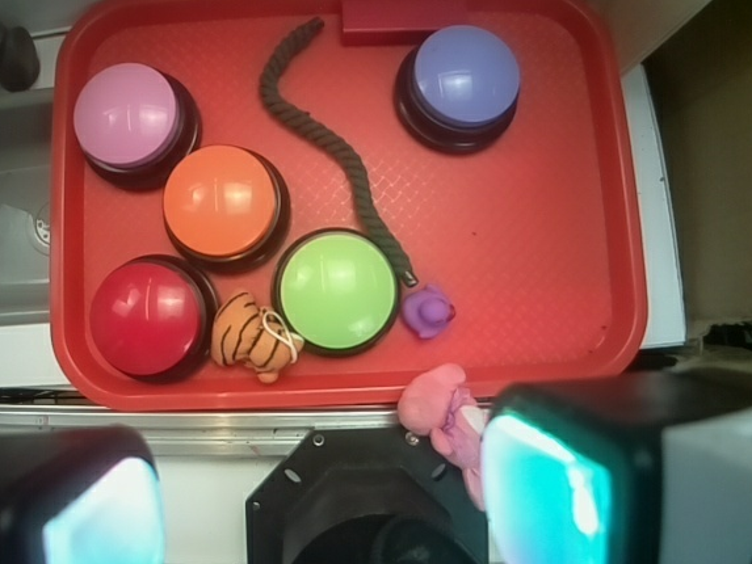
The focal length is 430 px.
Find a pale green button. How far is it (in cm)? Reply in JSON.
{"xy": [337, 289], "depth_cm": 27.4}
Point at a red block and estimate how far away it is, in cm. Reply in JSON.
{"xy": [403, 17], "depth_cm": 29.8}
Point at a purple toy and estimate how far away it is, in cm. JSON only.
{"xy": [428, 311], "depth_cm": 28.6}
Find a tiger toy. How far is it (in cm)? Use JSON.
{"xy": [253, 339], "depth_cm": 27.5}
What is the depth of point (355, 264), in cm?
27.4
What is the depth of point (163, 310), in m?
0.277
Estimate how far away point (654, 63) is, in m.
0.314
